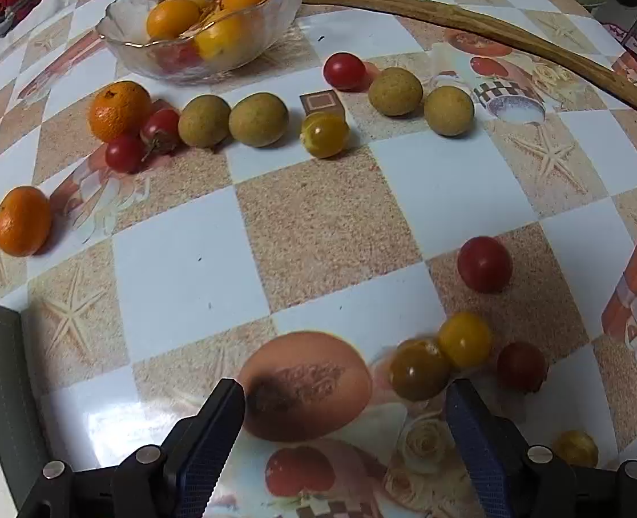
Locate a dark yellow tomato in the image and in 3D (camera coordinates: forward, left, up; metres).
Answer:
[419,368], at (0.110, -0.034, -0.036)

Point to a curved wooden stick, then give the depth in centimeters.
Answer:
[502, 36], 18.8 centimeters

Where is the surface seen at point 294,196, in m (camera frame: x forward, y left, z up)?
(0.154, 0.011, 0.028)

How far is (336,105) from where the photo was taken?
0.173 m

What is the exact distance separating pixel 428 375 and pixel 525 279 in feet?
0.227

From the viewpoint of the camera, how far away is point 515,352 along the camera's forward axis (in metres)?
0.114

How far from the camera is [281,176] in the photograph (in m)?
0.158

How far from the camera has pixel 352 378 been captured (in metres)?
0.127

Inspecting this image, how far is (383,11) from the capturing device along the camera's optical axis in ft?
0.669

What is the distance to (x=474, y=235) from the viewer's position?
145 millimetres

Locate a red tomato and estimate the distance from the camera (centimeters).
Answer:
(522, 367), 11.0 centimeters

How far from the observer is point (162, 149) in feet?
0.518

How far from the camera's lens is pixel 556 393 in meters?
0.120

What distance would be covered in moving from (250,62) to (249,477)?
0.216 m

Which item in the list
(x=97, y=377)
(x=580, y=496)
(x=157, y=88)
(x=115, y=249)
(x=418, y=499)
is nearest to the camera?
(x=580, y=496)

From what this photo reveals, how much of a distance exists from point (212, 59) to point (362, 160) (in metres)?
0.099

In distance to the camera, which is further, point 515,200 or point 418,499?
point 515,200

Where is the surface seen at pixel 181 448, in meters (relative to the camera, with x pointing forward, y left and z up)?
(0.073, 0.035, -0.046)

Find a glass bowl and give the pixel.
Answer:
[205,10]

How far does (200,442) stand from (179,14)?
0.760ft

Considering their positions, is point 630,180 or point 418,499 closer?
point 418,499
